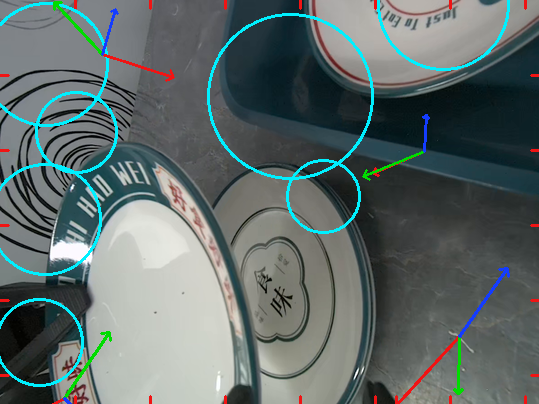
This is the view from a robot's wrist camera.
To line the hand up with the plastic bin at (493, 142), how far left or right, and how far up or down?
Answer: 4.2 inches right, 2.0 inches up.
